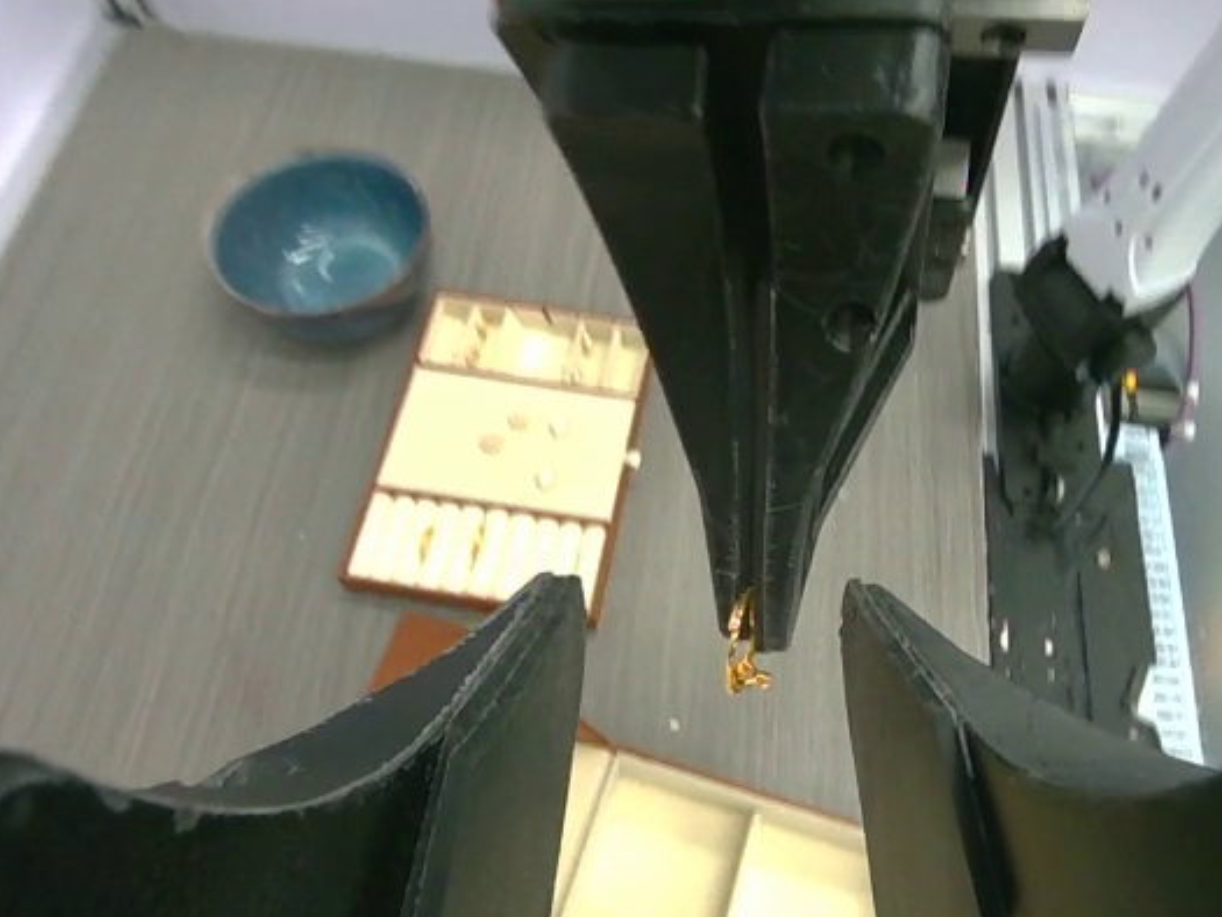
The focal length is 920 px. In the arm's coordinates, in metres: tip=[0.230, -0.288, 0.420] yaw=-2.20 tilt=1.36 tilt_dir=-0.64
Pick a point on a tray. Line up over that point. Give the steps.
Tray: pixel (508, 461)
Where the gripper would land: (687, 851)
Offset right in the picture ≈ -0.115 m
Offset up in the picture ≈ 0.228 m
Picture right, in the arm's axes = (cos(yaw), sin(yaw)) = (cos(-2.20), sin(-2.20)) = (-0.589, -0.808)
Picture up, in the arm's axes = (-sin(yaw), cos(yaw)) = (0.808, -0.589)
Move = offset right × picture right + offset up × picture up = -0.115 × (-0.589, -0.808) + 0.228 × (0.808, -0.589) = (0.252, -0.041) m
Goal = tip + move = (0.230, -0.288) + (0.252, -0.041) = (0.482, -0.329) m
Distance to move = √(0.252² + (-0.041)²) = 0.255 m
Lined up to begin with (within 0.02 m)? 0.255 ≥ 0.02, so no
